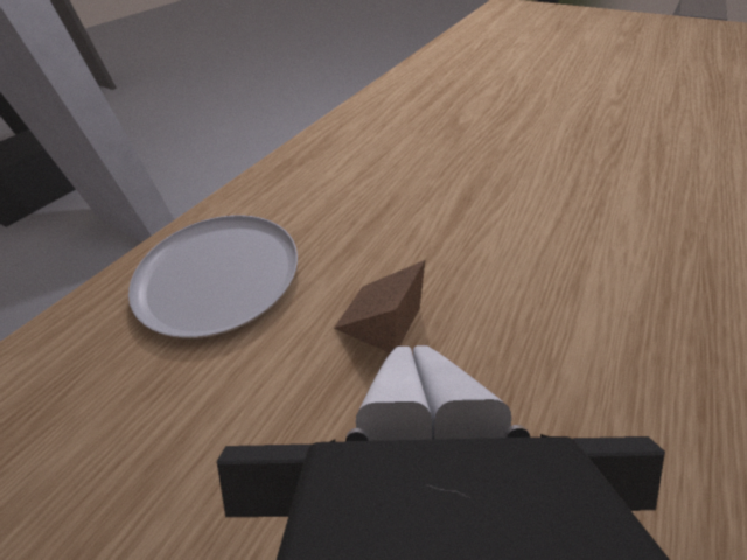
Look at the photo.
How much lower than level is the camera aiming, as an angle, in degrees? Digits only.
49
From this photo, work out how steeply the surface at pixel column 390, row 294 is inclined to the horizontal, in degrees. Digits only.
47
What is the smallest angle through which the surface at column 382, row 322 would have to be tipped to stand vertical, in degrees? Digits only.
0
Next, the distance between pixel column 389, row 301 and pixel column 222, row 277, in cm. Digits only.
18.9
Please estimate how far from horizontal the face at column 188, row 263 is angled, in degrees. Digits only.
0
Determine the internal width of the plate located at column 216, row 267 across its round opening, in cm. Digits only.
16.0
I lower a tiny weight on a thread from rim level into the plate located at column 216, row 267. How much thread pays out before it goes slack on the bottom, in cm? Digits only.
1.0
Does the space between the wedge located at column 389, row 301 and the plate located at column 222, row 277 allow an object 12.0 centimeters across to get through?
Nope
